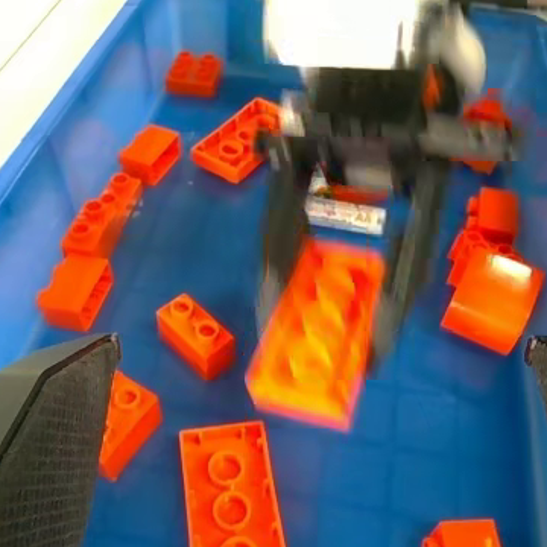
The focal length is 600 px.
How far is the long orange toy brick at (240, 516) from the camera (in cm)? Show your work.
Actual size ≈ 2.9 cm
Endpoints: (188, 525), (278, 510)
Apparent size = √((278 - 188)² + (525 - 510)²) = 91 px
Distance = focal length × actual size / apparent size = 600 × 2.9 / 91 = 19.1 cm
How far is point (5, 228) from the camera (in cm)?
21.7
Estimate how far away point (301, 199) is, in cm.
21.4
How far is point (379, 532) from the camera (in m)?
0.205
